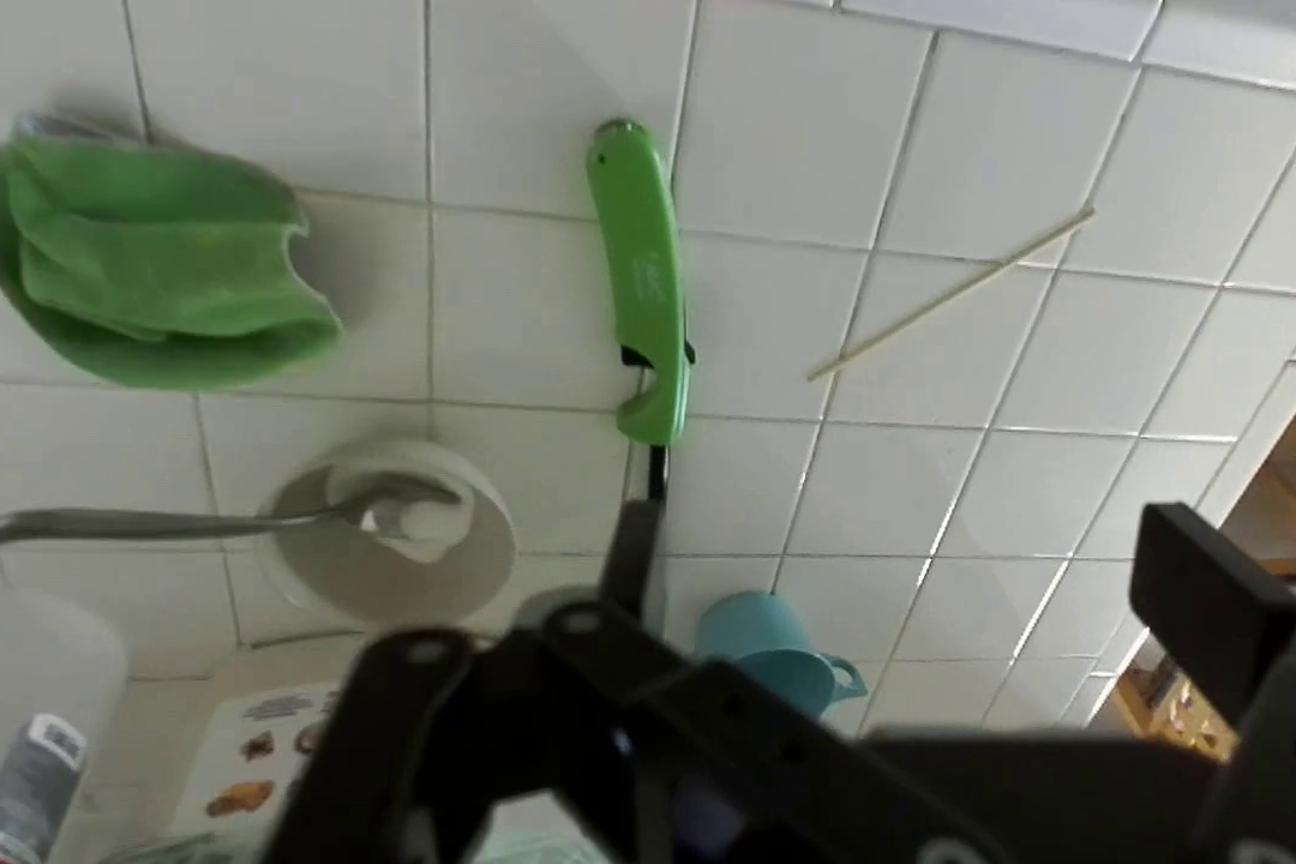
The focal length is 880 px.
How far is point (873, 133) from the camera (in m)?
0.429
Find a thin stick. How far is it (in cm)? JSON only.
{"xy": [1077, 220], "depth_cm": 48.0}
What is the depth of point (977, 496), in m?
0.592
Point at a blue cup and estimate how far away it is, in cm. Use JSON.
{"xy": [751, 634], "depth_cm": 57.0}
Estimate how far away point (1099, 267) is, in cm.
50.1
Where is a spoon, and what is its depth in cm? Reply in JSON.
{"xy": [373, 508], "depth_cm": 47.7}
